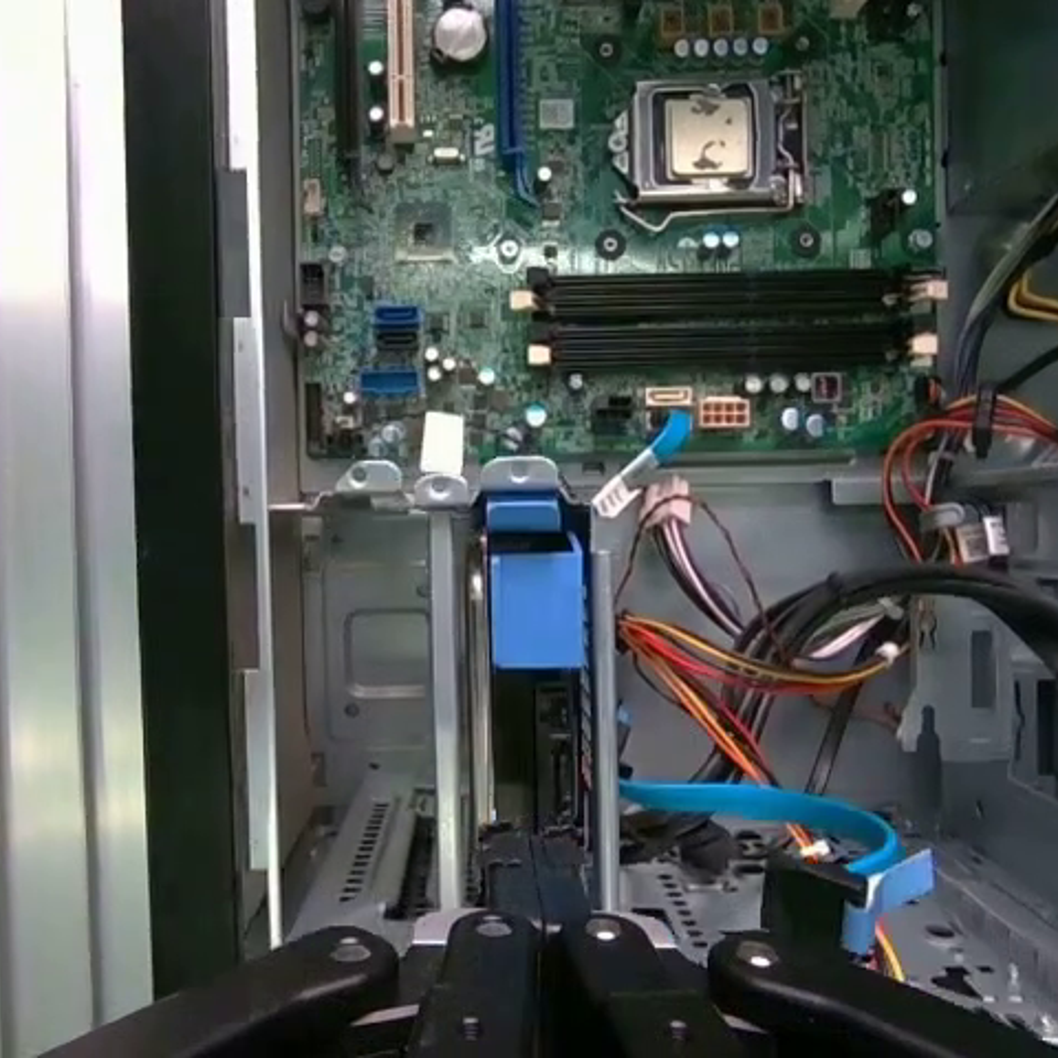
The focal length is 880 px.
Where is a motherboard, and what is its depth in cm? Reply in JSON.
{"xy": [589, 219], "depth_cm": 34.0}
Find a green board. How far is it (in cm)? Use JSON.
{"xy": [869, 111], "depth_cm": 33.7}
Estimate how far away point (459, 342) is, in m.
0.341
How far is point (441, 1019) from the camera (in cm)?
8.9
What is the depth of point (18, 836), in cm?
36.7
